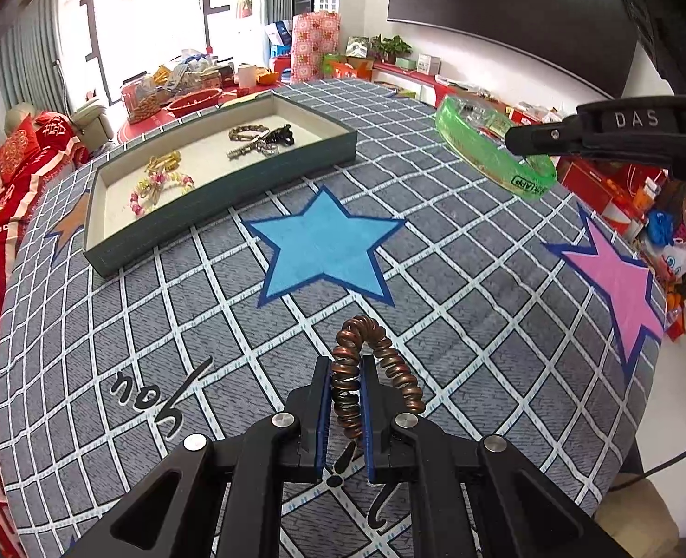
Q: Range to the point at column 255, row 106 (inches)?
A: approx. 14.5in
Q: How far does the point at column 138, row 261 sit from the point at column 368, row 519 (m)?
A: approx. 0.256m
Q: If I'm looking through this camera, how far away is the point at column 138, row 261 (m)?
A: approx. 0.205m
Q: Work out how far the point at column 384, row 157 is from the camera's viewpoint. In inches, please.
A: approx. 12.1in
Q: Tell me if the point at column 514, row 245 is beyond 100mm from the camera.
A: yes
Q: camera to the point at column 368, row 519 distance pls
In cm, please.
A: approx. 10.6cm
